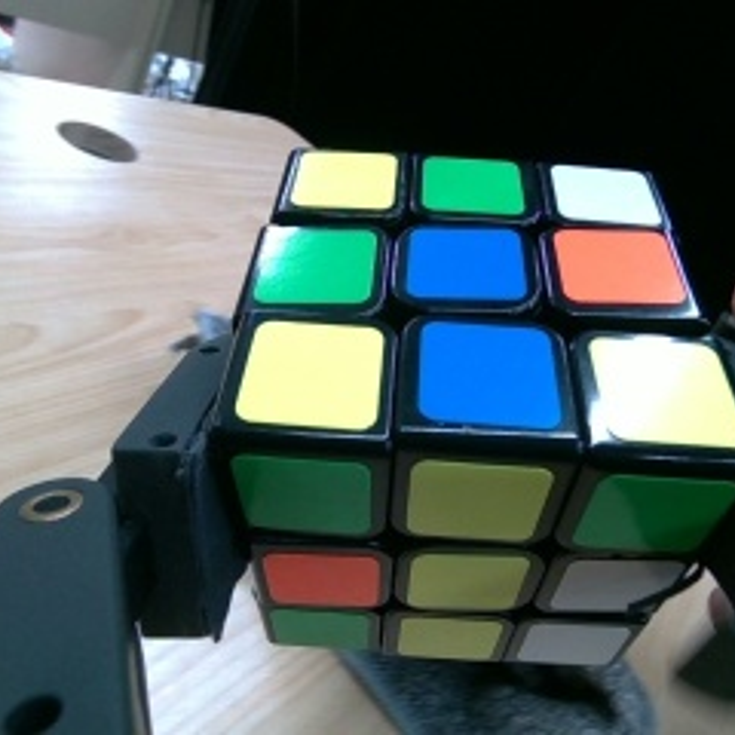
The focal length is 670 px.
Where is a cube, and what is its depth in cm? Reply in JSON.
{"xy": [476, 414], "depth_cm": 7.3}
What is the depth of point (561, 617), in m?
0.10
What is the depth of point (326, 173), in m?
0.10
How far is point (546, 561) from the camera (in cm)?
8.5
